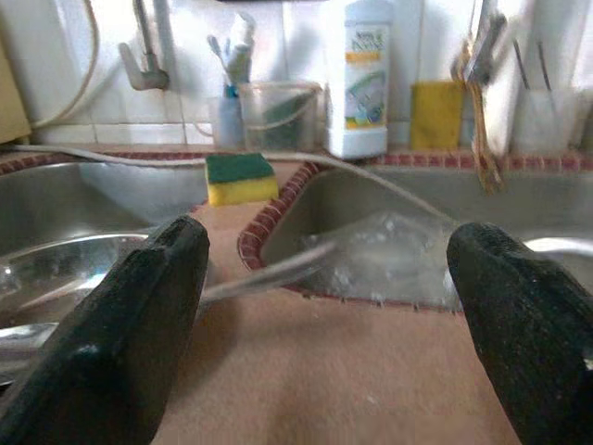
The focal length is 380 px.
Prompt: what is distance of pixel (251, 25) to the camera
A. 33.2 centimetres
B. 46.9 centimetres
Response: B. 46.9 centimetres

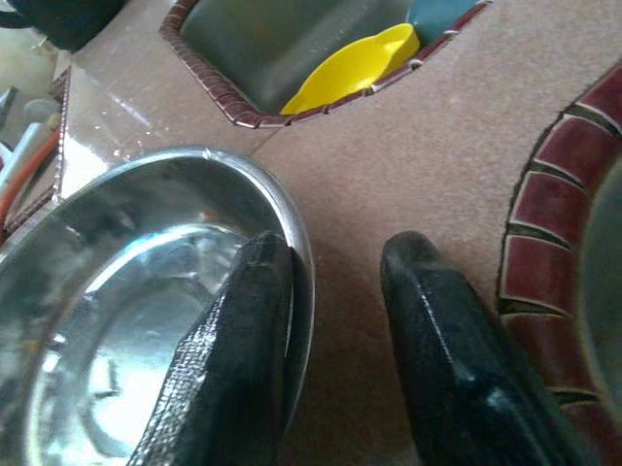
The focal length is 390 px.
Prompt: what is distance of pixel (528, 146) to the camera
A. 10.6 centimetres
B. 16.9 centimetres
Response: A. 10.6 centimetres

